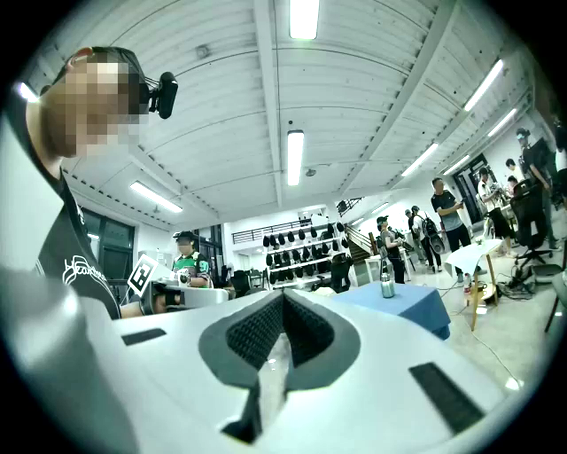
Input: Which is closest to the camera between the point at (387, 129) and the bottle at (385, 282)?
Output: the bottle at (385, 282)
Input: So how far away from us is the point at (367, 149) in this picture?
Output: 2.21 meters
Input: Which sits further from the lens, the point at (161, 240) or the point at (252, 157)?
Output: the point at (161, 240)
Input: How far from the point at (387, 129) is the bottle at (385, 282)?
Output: 2.40 meters
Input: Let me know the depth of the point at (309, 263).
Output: 2.88 meters
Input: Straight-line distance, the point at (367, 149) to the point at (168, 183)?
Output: 3.78 meters
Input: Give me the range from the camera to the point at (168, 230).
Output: 3.58 meters
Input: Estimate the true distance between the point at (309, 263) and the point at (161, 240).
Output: 4.37 meters
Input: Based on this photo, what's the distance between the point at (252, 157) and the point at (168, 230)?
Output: 3.76 meters
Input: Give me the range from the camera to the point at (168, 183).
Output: 1.86 meters
